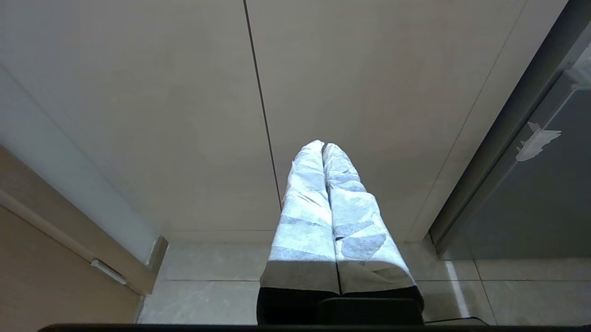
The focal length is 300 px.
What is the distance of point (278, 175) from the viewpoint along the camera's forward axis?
0.832 m

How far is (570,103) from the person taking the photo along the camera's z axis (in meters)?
0.533

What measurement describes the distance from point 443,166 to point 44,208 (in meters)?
0.948

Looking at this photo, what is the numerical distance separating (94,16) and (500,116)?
0.836m

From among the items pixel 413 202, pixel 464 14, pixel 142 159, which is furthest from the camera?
pixel 413 202

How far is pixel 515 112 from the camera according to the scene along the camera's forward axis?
0.650 meters

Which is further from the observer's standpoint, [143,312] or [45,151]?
[143,312]

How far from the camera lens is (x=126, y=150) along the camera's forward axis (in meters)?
0.754

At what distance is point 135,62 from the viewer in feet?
1.848

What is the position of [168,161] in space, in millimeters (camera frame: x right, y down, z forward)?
(-328, -12, 786)

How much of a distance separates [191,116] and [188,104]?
3.4 centimetres

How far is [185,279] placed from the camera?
1098mm

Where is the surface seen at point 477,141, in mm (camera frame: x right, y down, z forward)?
(439, -58, 726)

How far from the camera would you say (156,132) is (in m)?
0.706

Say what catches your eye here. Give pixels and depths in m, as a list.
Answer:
- beige cabinet doors (256,106): 0.645 m

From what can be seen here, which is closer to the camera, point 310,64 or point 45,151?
point 310,64

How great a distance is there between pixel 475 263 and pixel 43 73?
1358 millimetres

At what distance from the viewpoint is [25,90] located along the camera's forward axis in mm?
609
